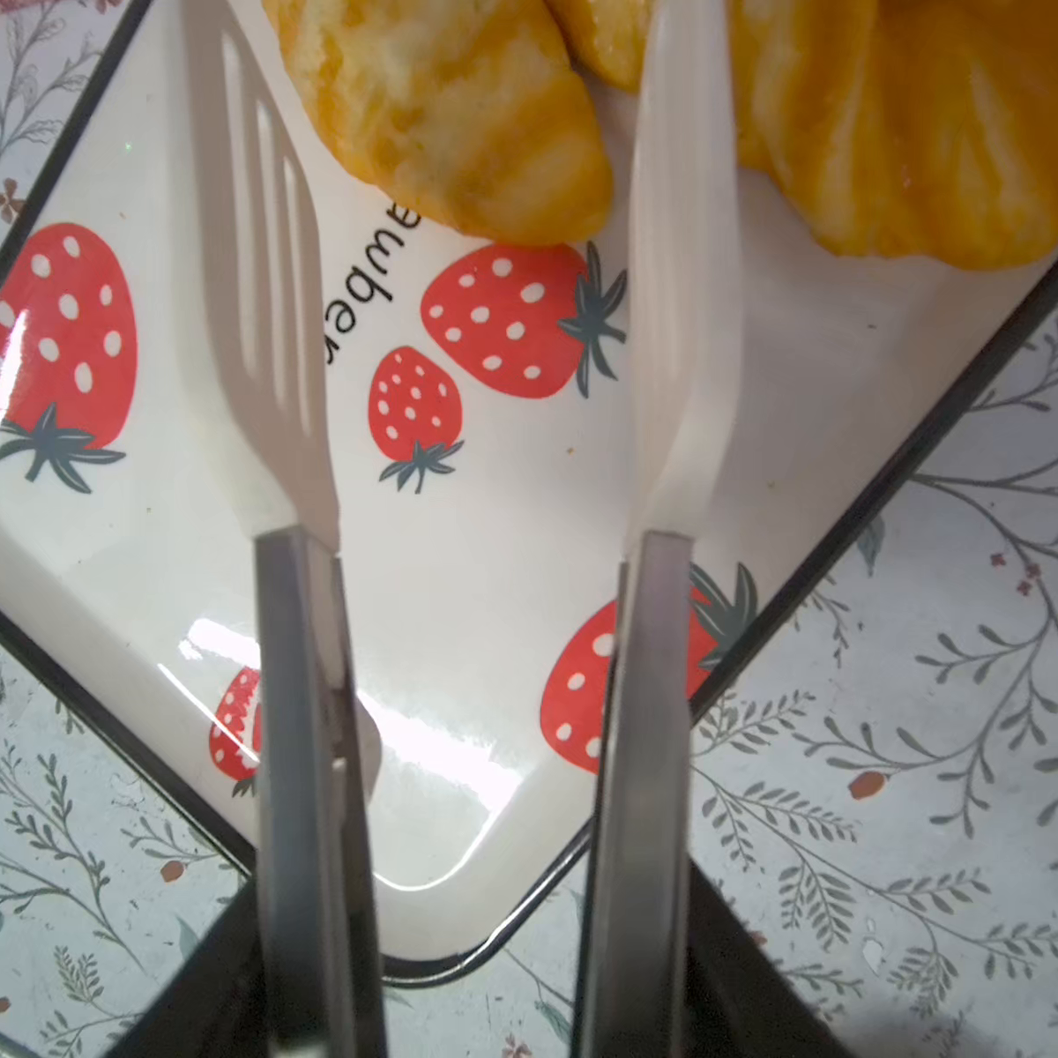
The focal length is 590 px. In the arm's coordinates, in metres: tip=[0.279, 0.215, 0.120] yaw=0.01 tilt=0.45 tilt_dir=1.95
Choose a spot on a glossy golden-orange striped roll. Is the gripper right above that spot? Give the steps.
Glossy golden-orange striped roll: at (441, 90)
Going straight down, the gripper lands at: (535, 668)
Gap right in the picture ≈ -0.022 m
Gap up in the picture ≈ 0.148 m
Picture right, in the arm's axes = (cos(yaw), sin(yaw)) = (cos(0.01), sin(0.01)) = (1.000, 0.010)
Picture up, in the arm's axes = (-sin(yaw), cos(yaw)) = (-0.010, 1.000)
Move = gap right × picture right + gap up × picture up = -0.022 × (1.000, 0.010) + 0.148 × (-0.010, 1.000) = (-0.023, 0.148) m
New position = tip + move = (0.279, 0.215) + (-0.023, 0.148) = (0.256, 0.363) m
Distance to move = √((-0.023)² + 0.148²) = 0.150 m
Lined up (within 0.02 m)? 0.150 ≥ 0.02, so no
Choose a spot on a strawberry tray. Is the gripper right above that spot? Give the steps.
Strawberry tray: at (70, 523)
Going straight down, the gripper lands at: (535, 668)
Gap right in the picture ≈ -0.173 m
Gap up in the picture ≈ 0.042 m
Picture right, in the arm's axes = (cos(yaw), sin(yaw)) = (cos(0.01), sin(0.01)) = (1.000, 0.010)
Picture up, in the arm's axes = (-sin(yaw), cos(yaw)) = (-0.010, 1.000)
Move = gap right × picture right + gap up × picture up = -0.173 × (1.000, 0.010) + 0.042 × (-0.010, 1.000) = (-0.173, 0.040) m
New position = tip + move = (0.279, 0.215) + (-0.173, 0.040) = (0.106, 0.255) m
Distance to move = √((-0.173)² + 0.040²) = 0.178 m
Lined up (within 0.02 m)? 0.178 ≥ 0.02, so no
